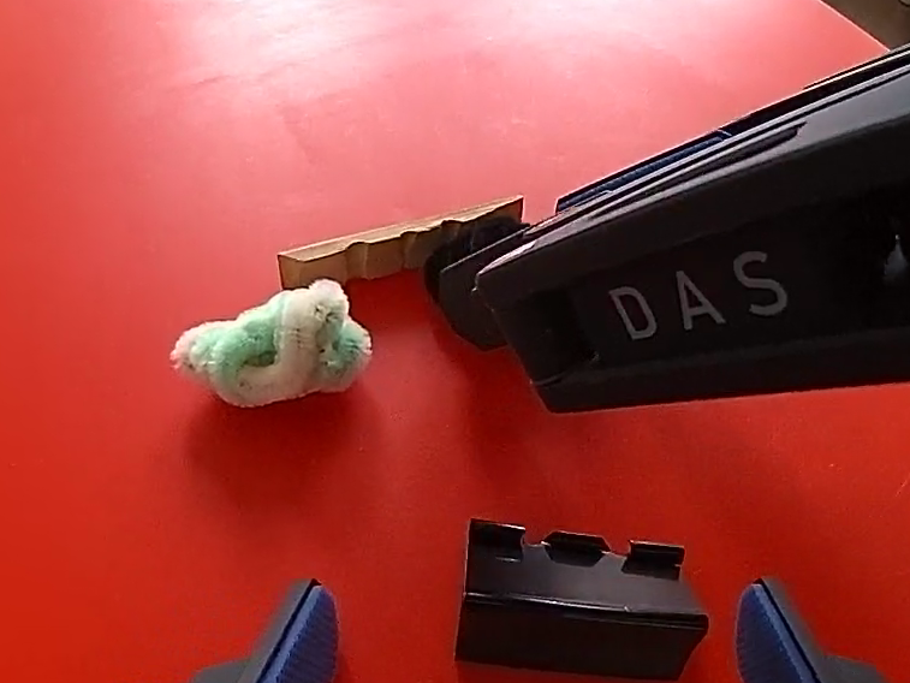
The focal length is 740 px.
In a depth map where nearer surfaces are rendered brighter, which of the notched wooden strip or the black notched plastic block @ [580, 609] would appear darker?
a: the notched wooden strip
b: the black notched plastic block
a

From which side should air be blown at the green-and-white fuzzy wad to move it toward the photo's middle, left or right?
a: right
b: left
b

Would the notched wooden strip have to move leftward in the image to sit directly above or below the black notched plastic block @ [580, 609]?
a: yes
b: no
b

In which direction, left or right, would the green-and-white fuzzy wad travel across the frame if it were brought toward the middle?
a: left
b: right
b

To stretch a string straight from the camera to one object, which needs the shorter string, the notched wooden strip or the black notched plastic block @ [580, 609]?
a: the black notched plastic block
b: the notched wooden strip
a

